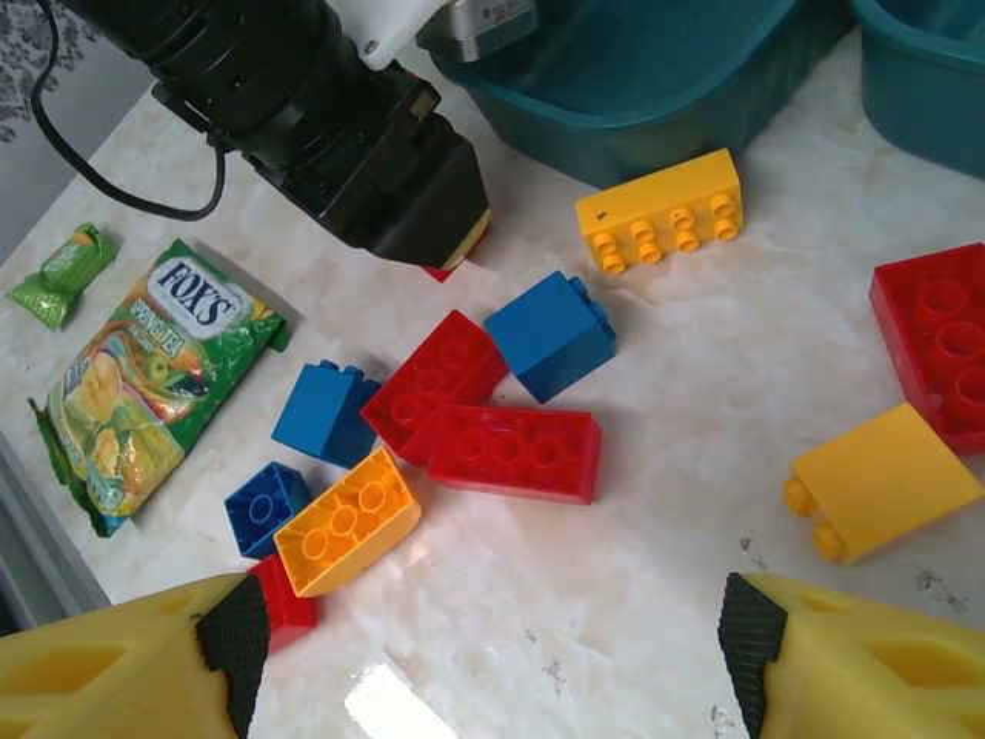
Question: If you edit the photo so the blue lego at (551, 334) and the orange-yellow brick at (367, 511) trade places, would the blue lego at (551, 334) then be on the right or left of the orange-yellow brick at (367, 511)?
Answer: Left

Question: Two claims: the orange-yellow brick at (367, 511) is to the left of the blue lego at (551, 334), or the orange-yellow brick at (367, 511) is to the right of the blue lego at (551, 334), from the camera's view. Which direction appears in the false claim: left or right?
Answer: Right

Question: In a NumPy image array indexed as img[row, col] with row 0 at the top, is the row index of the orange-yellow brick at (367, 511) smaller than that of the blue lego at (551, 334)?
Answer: No

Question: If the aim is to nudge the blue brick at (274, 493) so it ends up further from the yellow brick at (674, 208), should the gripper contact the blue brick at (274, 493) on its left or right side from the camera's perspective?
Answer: Right

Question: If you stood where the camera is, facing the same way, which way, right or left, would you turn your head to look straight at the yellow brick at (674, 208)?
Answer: Right

